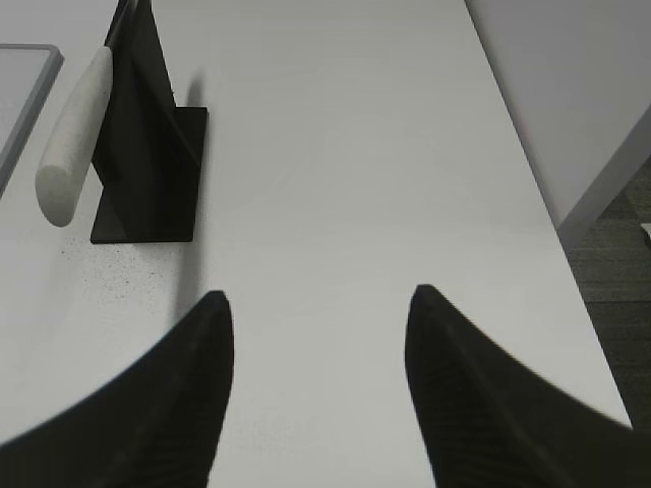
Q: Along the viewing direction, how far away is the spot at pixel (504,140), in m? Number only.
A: 0.492
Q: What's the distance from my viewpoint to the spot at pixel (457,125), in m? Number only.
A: 0.502
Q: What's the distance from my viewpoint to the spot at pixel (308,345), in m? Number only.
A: 0.358
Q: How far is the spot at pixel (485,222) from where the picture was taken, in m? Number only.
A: 0.432
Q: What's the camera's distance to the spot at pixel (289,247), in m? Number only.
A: 0.406
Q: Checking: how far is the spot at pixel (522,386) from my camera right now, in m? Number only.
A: 0.078
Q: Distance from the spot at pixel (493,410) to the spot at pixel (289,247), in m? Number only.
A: 0.340
